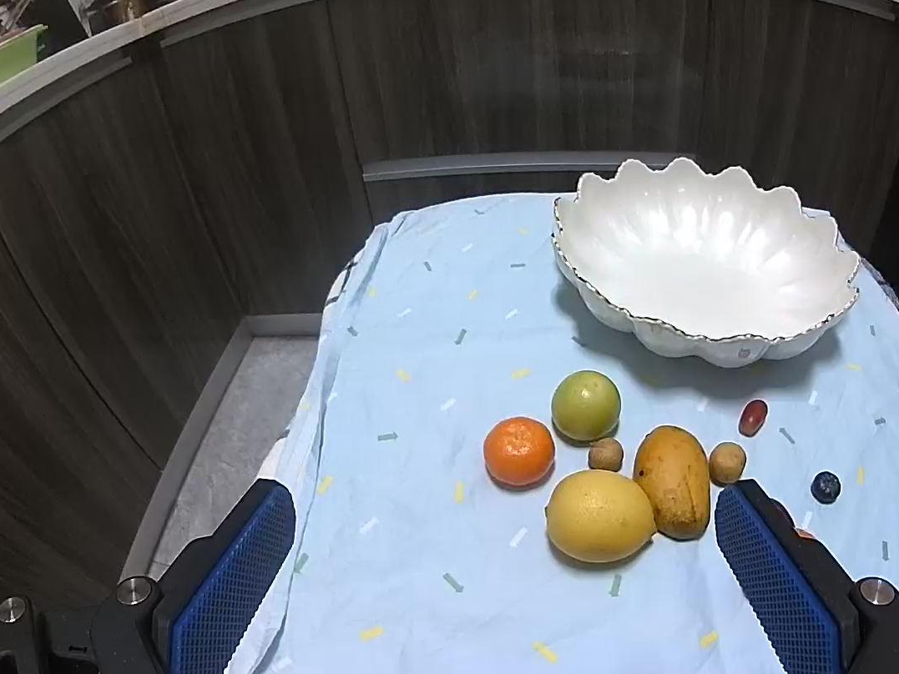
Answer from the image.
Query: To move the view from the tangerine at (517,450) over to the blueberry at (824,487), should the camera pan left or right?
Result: right
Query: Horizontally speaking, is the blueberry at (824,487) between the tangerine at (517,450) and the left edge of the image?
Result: no
